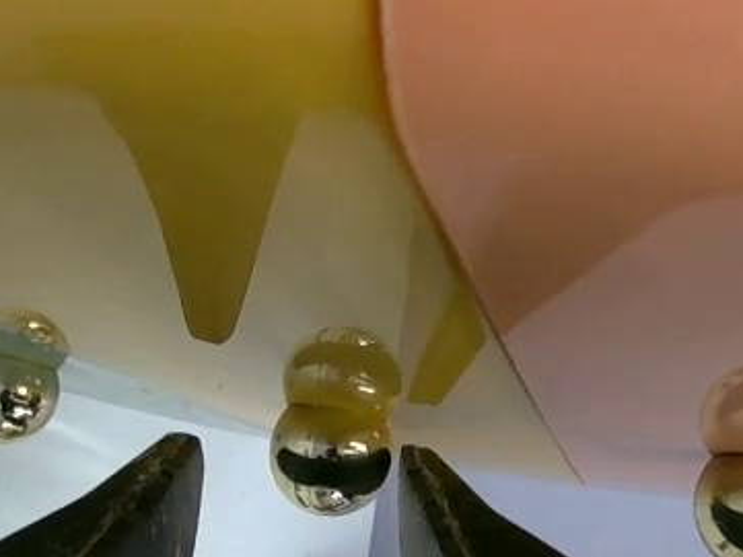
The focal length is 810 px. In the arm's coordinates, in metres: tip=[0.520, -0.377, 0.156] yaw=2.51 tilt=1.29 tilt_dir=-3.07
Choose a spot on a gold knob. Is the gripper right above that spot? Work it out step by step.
Gold knob: pixel (332, 455)
Going straight down, the gripper lands at: (32, 422)
Offset right in the image ≈ -0.009 m (measured in the arm's xy plane; from this camera angle, the point appears right of the landing spot)
Offset up in the image ≈ 0.005 m (measured in the arm's xy plane; from this camera angle, the point appears below the landing spot)
Image right, in the arm's axes = (cos(yaw), sin(yaw)) = (cos(2.51), sin(2.51)) = (-0.807, 0.590)
Image up, in the arm's axes = (-sin(yaw), cos(yaw)) = (-0.590, -0.807)
Move = offset right × image right + offset up × image up = -0.009 × (-0.807, 0.590) + 0.005 × (-0.590, -0.807) = (0.004, -0.009) m
New position = tip + move = (0.520, -0.377) + (0.004, -0.009) = (0.524, -0.386) m
Length of the move = √(0.004² + (-0.009)²) = 0.010 m
Lined up (within 0.02 m)? 0.010 < 0.02, so yes
